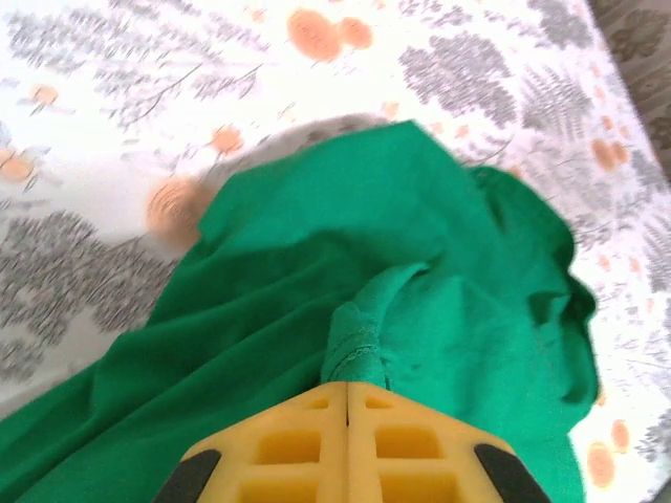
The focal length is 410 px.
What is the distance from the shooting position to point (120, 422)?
0.16 metres

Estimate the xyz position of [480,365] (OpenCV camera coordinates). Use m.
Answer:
(0.066, 0.053, 0.190)

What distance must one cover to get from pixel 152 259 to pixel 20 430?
0.09m

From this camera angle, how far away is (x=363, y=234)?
0.25 metres

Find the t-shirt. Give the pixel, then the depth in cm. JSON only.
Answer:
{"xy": [419, 231], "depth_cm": 26.4}

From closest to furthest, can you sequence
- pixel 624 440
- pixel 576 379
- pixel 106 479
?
1. pixel 106 479
2. pixel 576 379
3. pixel 624 440

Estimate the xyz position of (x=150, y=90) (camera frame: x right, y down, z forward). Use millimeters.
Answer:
(-106, -91, 228)

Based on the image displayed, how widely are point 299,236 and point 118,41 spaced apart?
150 mm

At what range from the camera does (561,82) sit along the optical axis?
46.4cm

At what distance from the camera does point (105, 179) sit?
0.20 m

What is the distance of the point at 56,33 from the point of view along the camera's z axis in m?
0.21

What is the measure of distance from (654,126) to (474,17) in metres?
0.36

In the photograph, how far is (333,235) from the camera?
23.4 cm

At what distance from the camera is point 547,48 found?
471mm

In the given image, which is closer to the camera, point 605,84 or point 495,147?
point 495,147

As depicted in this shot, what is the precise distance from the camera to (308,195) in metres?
0.22

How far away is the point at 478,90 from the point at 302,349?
31.1cm

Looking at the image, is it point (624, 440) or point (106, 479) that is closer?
point (106, 479)
